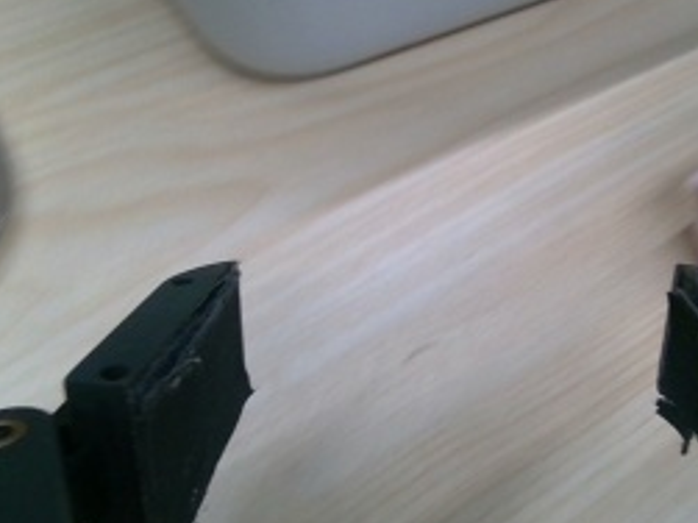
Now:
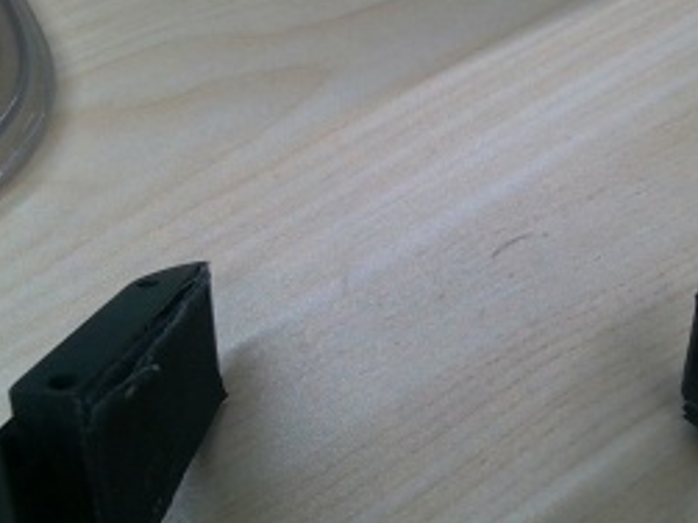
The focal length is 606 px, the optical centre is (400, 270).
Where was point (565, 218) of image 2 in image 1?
[472, 325]
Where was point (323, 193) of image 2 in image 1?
[262, 301]
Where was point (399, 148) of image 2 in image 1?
[329, 260]
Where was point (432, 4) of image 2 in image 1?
[361, 126]
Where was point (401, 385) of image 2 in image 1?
[329, 478]
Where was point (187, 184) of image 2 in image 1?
[136, 291]
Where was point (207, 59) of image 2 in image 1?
[156, 171]
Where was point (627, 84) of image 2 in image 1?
[525, 205]
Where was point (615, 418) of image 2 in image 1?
[510, 504]
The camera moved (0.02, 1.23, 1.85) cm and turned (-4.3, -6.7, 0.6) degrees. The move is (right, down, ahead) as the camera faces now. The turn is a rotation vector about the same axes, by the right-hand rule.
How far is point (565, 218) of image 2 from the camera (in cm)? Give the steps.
Match in image 1: (472, 325)
Lens distortion: small
Without the rotation = (472, 325) rotated by (4.3, 6.7, -0.6) degrees = (545, 279)
Parallax in y = 279 - 218 = 61 px
Pixels from centre = 279 - 270 = 9 px
Depth = (focal length * move down - pixels from centre * move ahead) / parallax = (606 * 1.23 - 9 * 1.85) / 61 = (745.38 - 16.65) / 61 = 728.73 / 61 = 11.9 cm
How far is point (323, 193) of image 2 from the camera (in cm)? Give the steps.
Match in image 1: (262, 301)
Lens distortion: small
Without the rotation = (262, 301) rotated by (4.3, 6.7, -0.6) degrees = (335, 256)
Parallax in y = 256 - 193 = 63 px
Pixels from centre = 256 - 270 = -14 px
Depth = (focal length * move down - pixels from centre * move ahead) / parallax = (606 * 1.23 - (-14) * 1.85) / 63 = (745.38 - (-25.9)) / 63 = 771.28 / 63 = 12.2 cm
